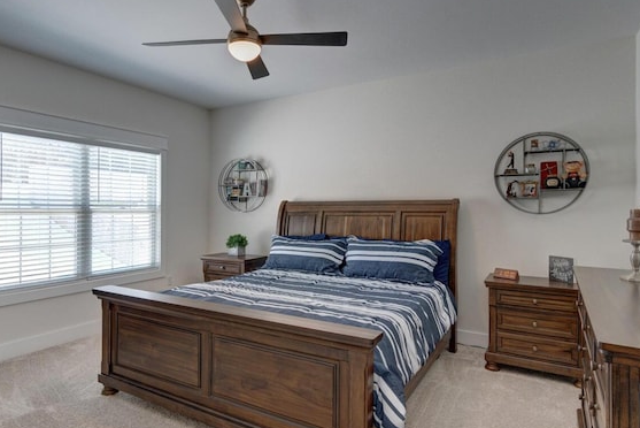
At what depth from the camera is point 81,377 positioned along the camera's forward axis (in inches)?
113

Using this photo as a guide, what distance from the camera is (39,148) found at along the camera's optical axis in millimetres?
3448

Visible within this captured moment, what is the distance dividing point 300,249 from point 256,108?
209 centimetres

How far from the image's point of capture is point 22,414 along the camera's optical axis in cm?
234

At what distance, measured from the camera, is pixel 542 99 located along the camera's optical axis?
3.39 metres

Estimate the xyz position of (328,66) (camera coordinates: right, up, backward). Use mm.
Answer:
(72, 1401, -3664)

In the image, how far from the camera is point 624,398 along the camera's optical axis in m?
1.08

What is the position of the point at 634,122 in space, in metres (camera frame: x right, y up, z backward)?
(2.44, 0.71, -3.09)

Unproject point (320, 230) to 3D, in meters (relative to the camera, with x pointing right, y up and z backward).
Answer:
(-0.01, -0.18, -4.21)

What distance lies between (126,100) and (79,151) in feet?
2.58

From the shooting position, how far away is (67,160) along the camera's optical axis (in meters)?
3.67

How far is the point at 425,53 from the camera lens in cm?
337

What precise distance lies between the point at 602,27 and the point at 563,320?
218 cm

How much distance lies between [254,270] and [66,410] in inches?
76.6

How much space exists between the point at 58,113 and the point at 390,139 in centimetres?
323

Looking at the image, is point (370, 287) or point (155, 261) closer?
point (370, 287)

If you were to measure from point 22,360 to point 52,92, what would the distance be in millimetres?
2382

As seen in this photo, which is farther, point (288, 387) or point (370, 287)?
point (370, 287)

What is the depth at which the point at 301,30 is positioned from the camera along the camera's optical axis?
295 centimetres

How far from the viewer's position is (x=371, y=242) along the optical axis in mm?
3652

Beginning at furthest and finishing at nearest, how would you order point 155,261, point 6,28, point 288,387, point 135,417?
point 155,261 > point 6,28 > point 135,417 > point 288,387

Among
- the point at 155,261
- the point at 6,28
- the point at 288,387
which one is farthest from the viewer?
the point at 155,261

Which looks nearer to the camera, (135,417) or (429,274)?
(135,417)
